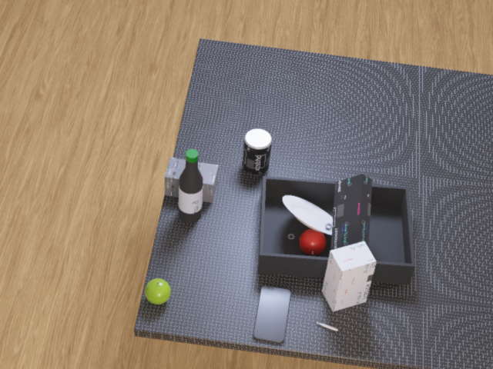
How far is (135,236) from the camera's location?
12.213 ft

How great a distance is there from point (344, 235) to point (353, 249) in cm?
10.0

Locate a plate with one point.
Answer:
(308, 214)

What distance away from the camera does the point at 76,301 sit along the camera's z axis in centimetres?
351.5

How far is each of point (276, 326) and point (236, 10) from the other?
2490 mm

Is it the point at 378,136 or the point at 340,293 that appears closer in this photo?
the point at 340,293

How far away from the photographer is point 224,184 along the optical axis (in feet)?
8.917

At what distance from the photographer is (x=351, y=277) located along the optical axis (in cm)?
238.1

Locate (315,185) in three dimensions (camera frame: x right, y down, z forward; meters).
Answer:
(0.180, 0.003, 2.652)

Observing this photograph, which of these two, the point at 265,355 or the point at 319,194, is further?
the point at 265,355

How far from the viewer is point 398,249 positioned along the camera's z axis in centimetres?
260.3

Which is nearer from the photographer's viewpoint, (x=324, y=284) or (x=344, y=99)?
(x=324, y=284)

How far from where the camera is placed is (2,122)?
4.063 m

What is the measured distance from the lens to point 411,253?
2.505 m

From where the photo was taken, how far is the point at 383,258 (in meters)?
2.580

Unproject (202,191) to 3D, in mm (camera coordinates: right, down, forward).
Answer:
(-111, 18, 2560)

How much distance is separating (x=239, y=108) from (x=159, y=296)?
0.723 m

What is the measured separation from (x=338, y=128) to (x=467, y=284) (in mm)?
605
